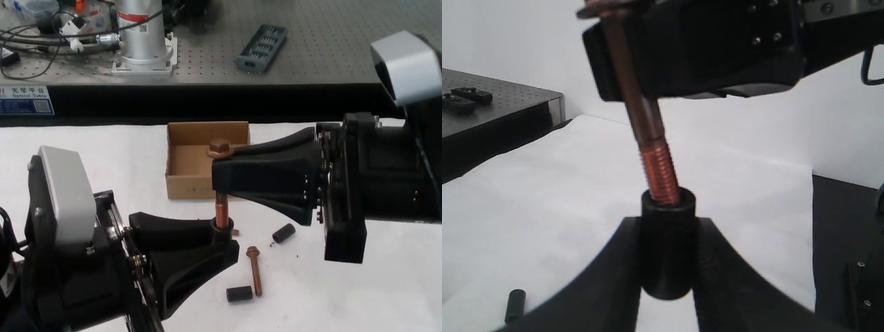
Determine the distance from the black sleeve at pixel (668, 242) to the spot at pixel (678, 269). Give it in meters.

around 0.011 metres

Determine the distance from the spot at pixel (546, 119) to the spot at pixel (531, 278). Give it in meters.

around 0.510 metres

Determine the distance from the spot at pixel (631, 32) to the spot at pixel (855, 320). Give it in meters.

around 0.459 metres

Determine the distance from the spot at pixel (710, 135) to the spot at pixel (505, 233). Give it in meters.

around 0.487 metres

Which would the camera see as farther away: the spot at pixel (505, 233) or the black sleeve at pixel (668, 242)?

the spot at pixel (505, 233)

I'd like the distance from the camera to the spot at pixel (631, 32). Give it in meters.

around 0.098 metres

Is the spot at pixel (678, 269) more in the foreground than the spot at pixel (855, 320)?

yes

